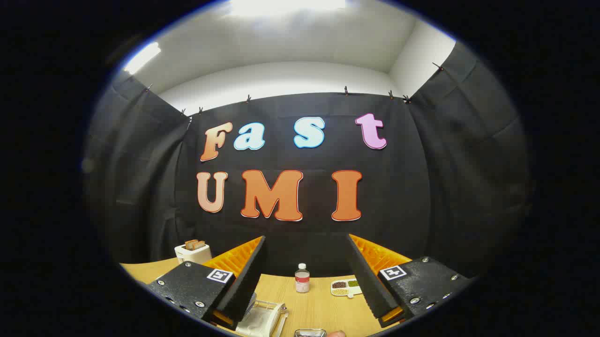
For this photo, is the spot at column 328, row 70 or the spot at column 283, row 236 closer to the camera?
spot at column 283, row 236
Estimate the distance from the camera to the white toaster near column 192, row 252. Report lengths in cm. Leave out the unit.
46.4
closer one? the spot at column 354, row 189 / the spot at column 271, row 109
spot at column 354, row 189
